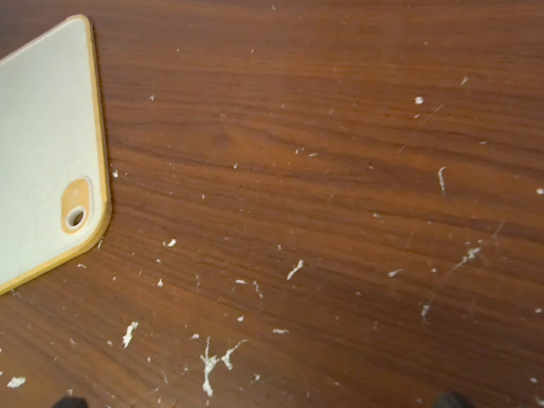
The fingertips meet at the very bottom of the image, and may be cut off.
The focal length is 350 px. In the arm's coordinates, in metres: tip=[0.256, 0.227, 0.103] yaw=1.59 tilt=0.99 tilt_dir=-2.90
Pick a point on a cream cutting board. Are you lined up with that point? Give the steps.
Cream cutting board: at (4, 173)
Where the gripper would land if lowered straight down: (303, 406)
Gap right in the picture ≈ -0.255 m
Gap up in the picture ≈ 0.169 m
Picture right, in the arm's axes = (cos(yaw), sin(yaw)) = (cos(1.59), sin(1.59)) = (-0.019, 1.000)
Picture up, in the arm's axes = (-sin(yaw), cos(yaw)) = (-1.000, -0.019)
Move = gap right × picture right + gap up × picture up = -0.255 × (-0.019, 1.000) + 0.169 × (-1.000, -0.019) = (-0.164, -0.258) m
Goal = tip + move = (0.256, 0.227) + (-0.164, -0.258) = (0.092, -0.031) m
Length of the move = √((-0.164)² + (-0.258)²) = 0.306 m
Lined up (within 0.02 m)? 0.306 ≥ 0.02, so no
